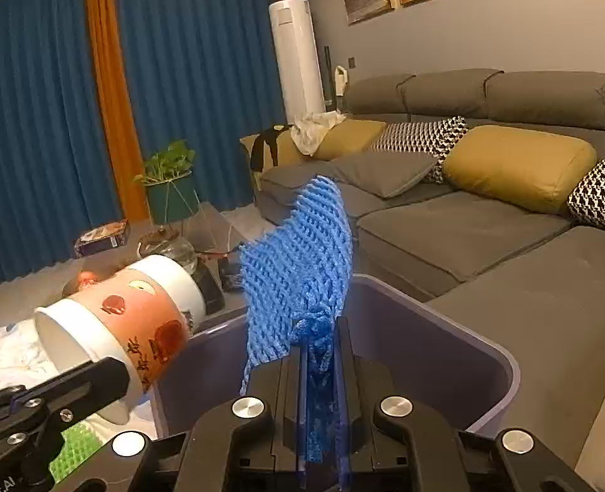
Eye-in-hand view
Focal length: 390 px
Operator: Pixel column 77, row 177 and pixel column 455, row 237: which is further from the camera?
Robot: The farther one is pixel column 77, row 177.
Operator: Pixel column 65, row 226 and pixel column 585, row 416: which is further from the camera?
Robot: The farther one is pixel column 65, row 226.
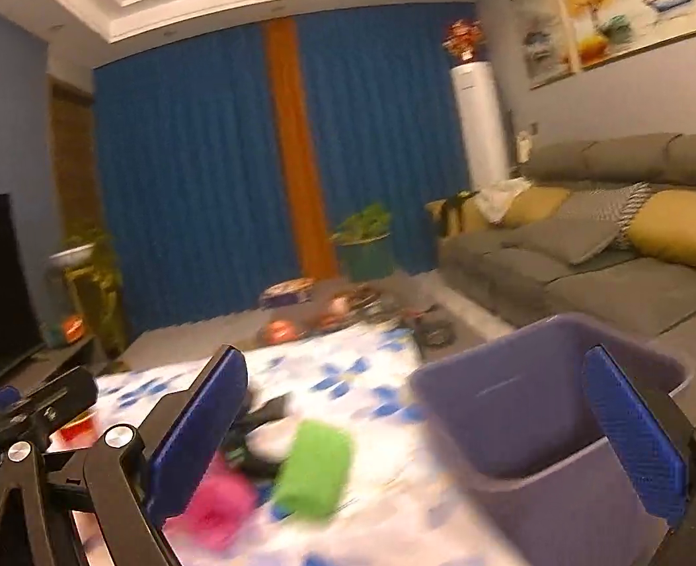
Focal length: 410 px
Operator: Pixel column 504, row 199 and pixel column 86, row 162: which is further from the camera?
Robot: The farther one is pixel column 86, row 162.
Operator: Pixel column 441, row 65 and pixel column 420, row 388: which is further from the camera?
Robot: The farther one is pixel column 441, row 65.
